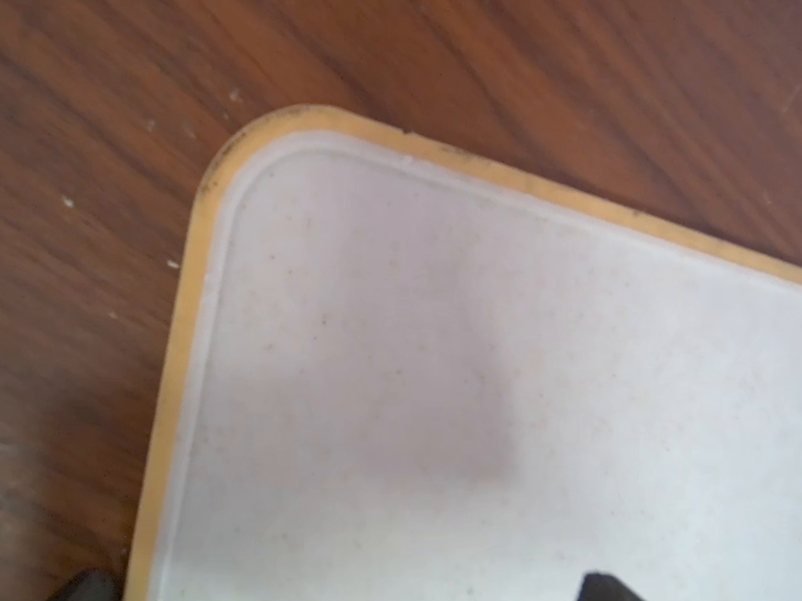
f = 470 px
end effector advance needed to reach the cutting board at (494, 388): 0.03 m
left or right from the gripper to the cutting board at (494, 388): Right
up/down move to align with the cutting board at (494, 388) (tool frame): 0.02 m up
